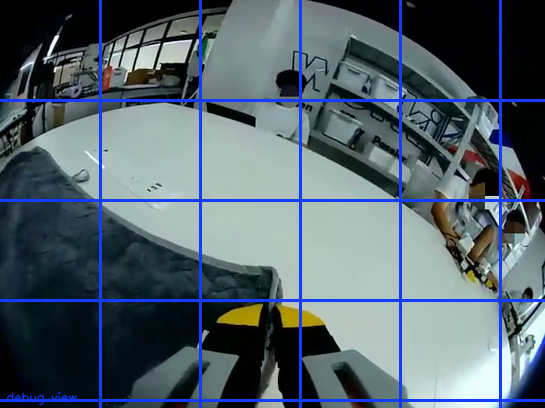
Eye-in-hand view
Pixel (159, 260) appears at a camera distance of 12.9 centimeters.
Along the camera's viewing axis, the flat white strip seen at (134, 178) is 24.0 centimeters out.
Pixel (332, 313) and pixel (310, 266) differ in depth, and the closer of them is pixel (332, 313).
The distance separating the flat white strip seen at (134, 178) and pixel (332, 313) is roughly 33.0 centimeters.
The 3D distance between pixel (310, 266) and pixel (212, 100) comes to 259.8 centimeters.
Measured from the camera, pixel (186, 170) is 30.6 centimeters away.
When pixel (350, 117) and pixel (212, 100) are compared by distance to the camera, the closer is pixel (350, 117).
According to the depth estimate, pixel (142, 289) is 11.6 centimeters from the camera.
